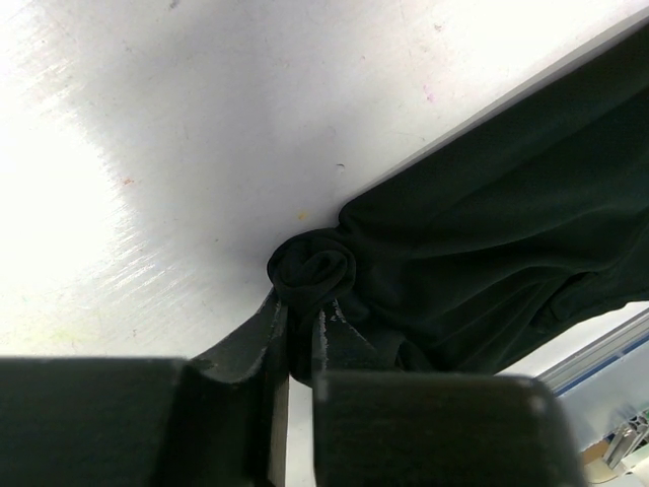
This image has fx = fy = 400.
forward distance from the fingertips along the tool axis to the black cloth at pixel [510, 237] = 3 centimetres
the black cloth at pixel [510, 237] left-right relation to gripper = Right
